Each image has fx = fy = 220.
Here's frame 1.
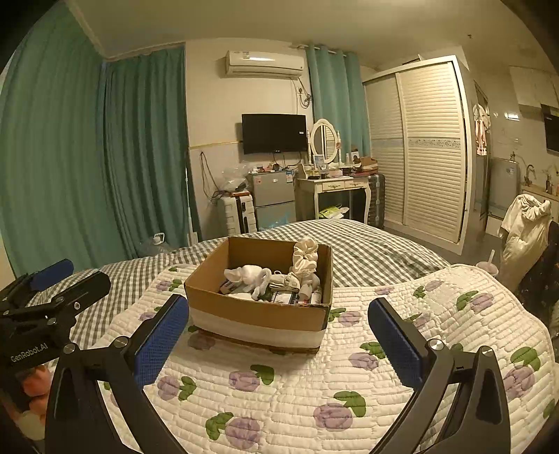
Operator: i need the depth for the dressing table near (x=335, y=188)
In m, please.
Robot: 2.09m
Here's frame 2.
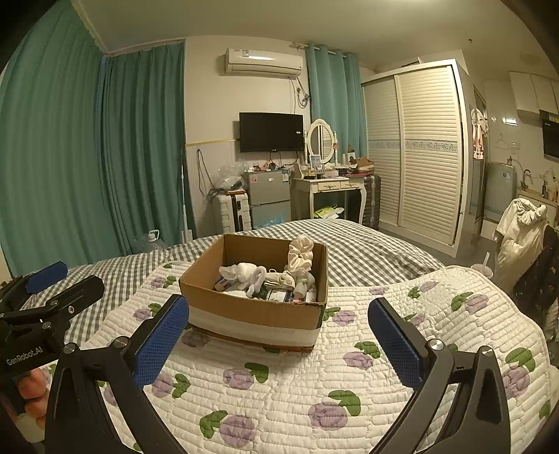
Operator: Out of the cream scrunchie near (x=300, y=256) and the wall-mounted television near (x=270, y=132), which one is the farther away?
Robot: the wall-mounted television
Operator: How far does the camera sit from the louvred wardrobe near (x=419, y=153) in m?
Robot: 1.86m
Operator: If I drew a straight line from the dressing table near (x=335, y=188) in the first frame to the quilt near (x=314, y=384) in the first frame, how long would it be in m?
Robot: 2.04m
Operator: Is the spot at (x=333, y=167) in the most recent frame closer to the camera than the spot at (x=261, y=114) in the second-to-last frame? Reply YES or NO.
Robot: NO
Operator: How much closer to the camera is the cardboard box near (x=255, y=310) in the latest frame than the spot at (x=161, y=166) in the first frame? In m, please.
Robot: 1.60m
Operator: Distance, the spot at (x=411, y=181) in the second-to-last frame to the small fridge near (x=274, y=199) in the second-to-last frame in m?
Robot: 1.58m
